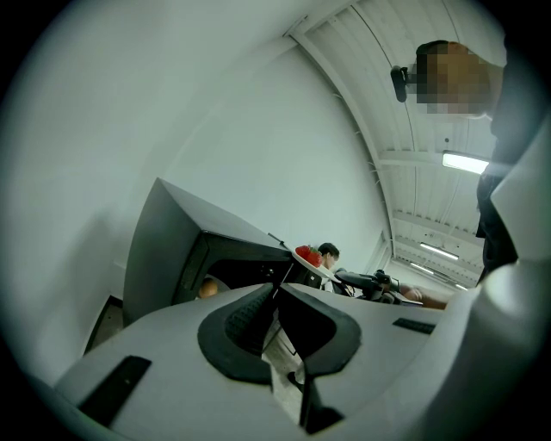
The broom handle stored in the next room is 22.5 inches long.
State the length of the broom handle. 22.5 inches
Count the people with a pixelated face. There is one person with a pixelated face.
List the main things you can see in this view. I can see a pale gripper with black pads, a dark box-like object with an opening, two people, a white wall, and a ceiling with lights.
For this image, is the camera closer to the spot at (x=168, y=245) or not, when compared with pixel (x=270, y=154)? Write 1 for yes and 0 for no. 1
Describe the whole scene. This is a tilted fisheye view of an indoor space with white walls and a ribbed ceiling with bright lights. A pale gripper with black pads fills the foreground, with a grey and black box-like object just behind it. One person with a blurred face is at the upper right, and another person with dark hair and some red clothing is farther back.
